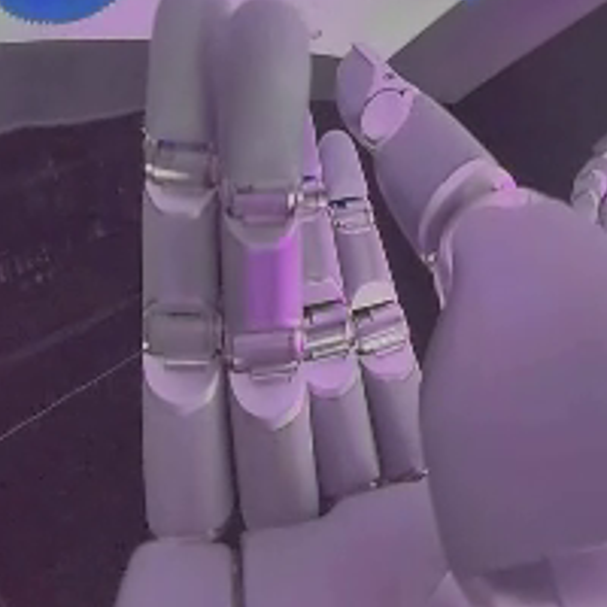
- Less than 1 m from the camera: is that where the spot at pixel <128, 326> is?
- Yes
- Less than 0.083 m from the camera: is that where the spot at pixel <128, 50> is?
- No
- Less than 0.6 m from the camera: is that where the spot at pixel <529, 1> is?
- Yes
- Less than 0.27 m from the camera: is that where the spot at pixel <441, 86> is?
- No
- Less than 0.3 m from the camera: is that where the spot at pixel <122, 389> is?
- No
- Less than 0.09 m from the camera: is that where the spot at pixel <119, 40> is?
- No
